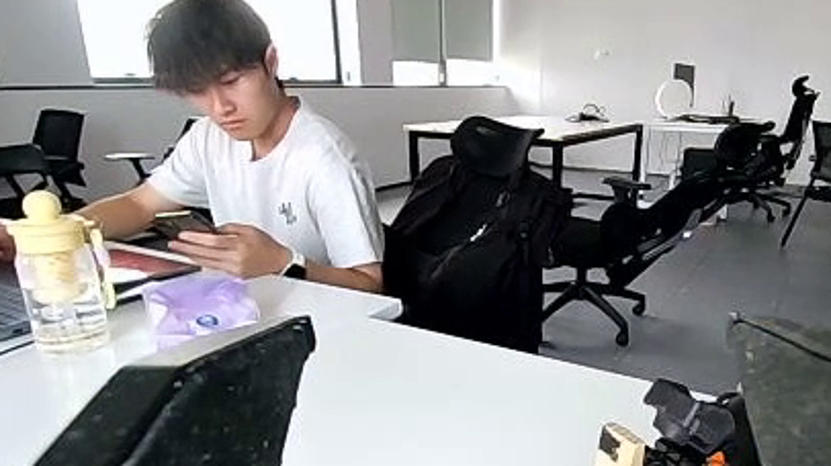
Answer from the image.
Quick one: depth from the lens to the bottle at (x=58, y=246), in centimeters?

68.7 cm.

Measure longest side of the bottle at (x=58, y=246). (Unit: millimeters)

183 mm.

